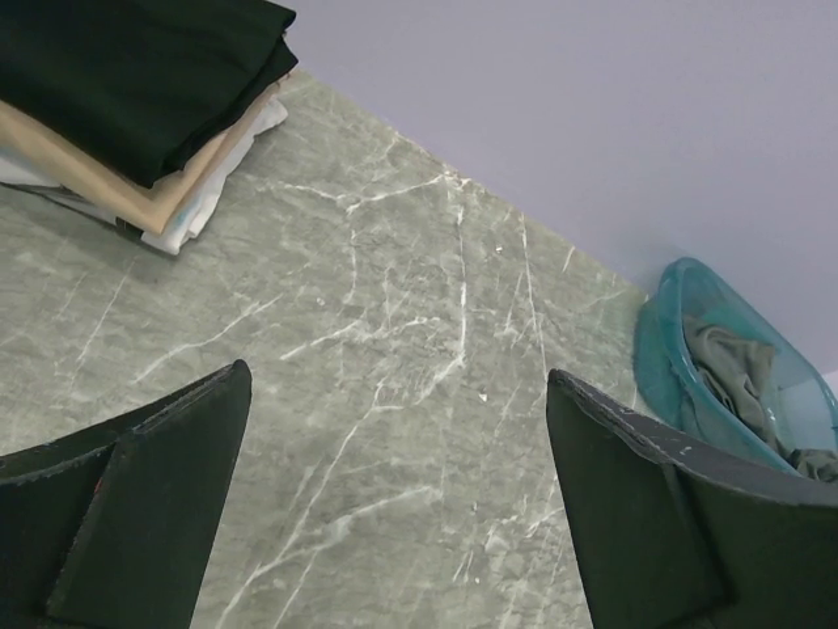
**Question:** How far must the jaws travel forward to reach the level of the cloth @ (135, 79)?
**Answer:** 226 mm.

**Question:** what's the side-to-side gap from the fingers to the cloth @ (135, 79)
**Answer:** 169 mm left.

